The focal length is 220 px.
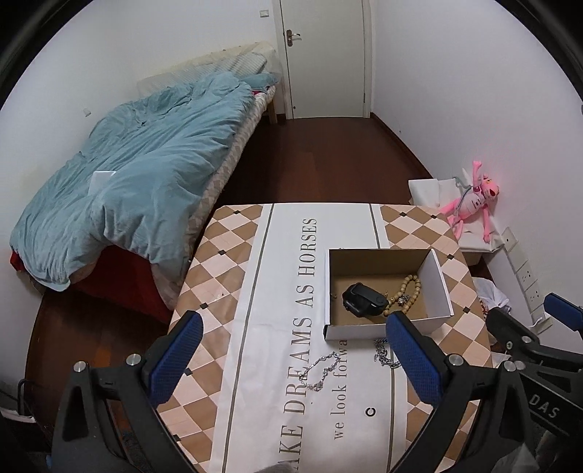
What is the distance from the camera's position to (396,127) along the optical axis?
1.592 meters

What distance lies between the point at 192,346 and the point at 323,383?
0.247 metres

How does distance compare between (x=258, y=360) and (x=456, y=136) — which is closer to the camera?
(x=258, y=360)

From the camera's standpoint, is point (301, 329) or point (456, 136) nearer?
point (301, 329)

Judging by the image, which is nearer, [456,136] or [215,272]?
[215,272]

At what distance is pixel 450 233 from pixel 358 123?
2.072 metres

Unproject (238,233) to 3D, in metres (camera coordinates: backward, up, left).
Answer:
(-0.472, 0.031, 0.116)

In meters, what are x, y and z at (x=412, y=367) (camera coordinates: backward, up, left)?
(-0.073, -0.050, -0.050)

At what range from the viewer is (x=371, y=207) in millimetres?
491

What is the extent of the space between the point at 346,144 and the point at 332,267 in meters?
1.630

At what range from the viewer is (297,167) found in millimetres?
1482

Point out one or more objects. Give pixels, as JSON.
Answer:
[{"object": "thin silver bracelet", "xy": [320, 371]}]

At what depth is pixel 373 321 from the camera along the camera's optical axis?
0.321m

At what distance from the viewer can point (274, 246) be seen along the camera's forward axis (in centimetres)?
43.9

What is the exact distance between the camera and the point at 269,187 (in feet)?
4.437

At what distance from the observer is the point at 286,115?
7.083 ft

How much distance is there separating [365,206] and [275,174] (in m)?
1.067

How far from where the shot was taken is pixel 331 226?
1.518 feet
